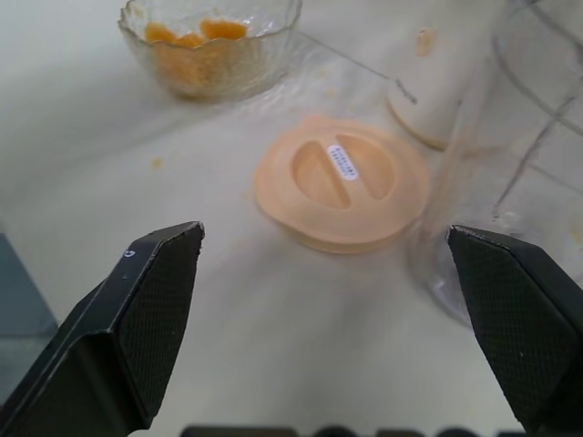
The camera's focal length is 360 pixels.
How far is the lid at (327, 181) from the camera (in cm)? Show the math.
Actual size ≈ 12.5 cm
Endpoints: (266, 156), (415, 217)
Apparent size = √((415 - 266)² + (217 - 156)²) = 161 px
Depth = focal length · actual size / apparent size = 360 · 12.5 / 161 = 28.0 cm
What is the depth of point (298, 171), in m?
0.291
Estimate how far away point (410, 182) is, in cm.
28.6
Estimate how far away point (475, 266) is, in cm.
8.9
